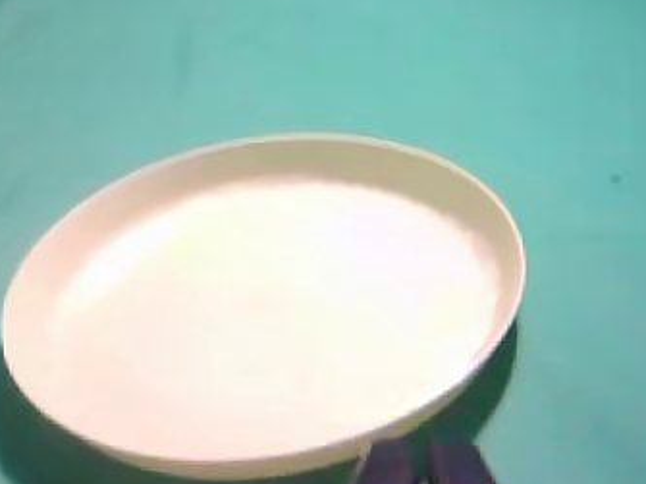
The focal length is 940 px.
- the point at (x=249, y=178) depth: 0.42m
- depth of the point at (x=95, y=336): 0.35m
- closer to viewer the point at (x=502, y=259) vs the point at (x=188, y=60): the point at (x=502, y=259)
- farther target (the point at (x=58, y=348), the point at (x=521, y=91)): the point at (x=521, y=91)
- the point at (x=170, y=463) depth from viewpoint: 0.27m
